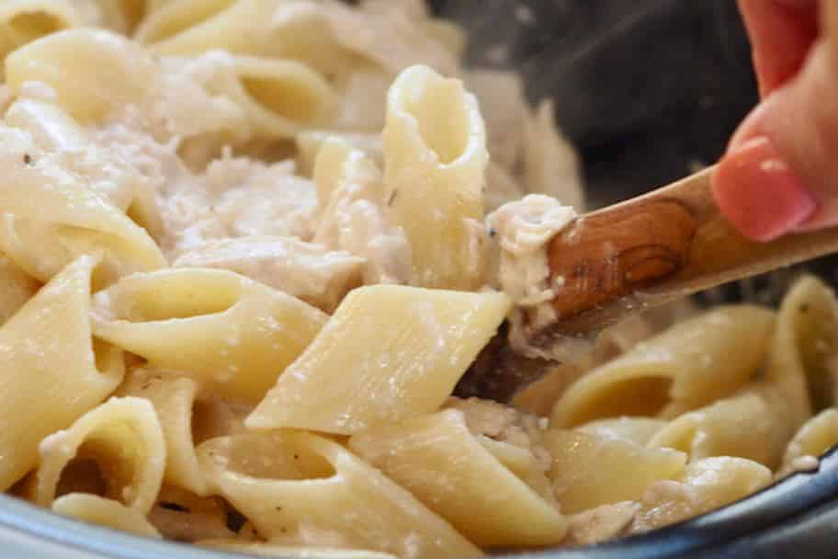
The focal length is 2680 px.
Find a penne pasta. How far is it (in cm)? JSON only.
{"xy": [325, 496], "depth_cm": 43.9}
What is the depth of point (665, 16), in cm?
57.3
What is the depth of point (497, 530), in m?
0.454
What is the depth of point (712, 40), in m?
0.565
